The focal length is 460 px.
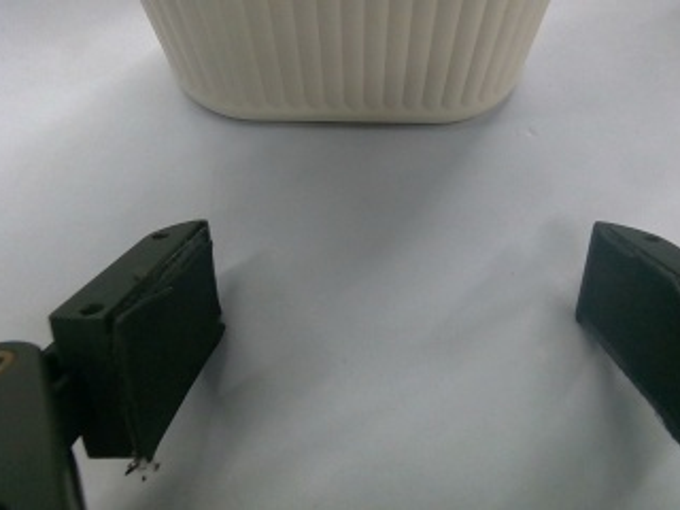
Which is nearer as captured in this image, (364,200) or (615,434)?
(615,434)

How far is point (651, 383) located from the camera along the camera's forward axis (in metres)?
0.072

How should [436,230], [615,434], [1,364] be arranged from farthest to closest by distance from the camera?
1. [436,230]
2. [615,434]
3. [1,364]

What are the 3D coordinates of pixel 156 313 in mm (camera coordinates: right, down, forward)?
(-28, 9, 71)

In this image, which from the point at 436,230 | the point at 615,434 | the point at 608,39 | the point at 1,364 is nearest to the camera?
the point at 1,364

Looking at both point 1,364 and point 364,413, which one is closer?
point 1,364

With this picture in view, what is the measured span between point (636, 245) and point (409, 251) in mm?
48

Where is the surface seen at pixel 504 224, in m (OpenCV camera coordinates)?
(0.041, -0.008, 0.111)

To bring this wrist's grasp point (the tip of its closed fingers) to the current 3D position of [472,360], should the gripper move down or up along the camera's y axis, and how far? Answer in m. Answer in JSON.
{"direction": "down", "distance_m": 0.021}

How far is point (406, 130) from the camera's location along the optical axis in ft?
0.407

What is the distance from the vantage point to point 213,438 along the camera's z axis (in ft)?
0.307

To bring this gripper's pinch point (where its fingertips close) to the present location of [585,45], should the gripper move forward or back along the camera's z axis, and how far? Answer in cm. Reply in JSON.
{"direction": "forward", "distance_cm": 2.5}

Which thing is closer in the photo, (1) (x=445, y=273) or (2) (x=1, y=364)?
(2) (x=1, y=364)

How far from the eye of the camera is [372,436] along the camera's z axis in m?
0.092

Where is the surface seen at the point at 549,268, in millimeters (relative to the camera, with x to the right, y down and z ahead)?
(49, 3, 106)

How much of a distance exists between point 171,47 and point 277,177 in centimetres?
3.8

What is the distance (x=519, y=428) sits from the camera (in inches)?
3.60

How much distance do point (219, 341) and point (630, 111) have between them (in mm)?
125

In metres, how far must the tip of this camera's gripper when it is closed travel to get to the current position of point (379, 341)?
0.021

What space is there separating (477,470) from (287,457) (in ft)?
0.122

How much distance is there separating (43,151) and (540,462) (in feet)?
0.458

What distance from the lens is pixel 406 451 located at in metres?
0.091

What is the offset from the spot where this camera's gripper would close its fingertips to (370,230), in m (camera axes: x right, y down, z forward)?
(-0.010, -0.008, 0.001)

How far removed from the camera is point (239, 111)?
0.399ft

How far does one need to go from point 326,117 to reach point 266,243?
37 mm

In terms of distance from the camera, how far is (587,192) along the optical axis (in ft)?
0.374

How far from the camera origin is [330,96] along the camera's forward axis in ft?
0.375
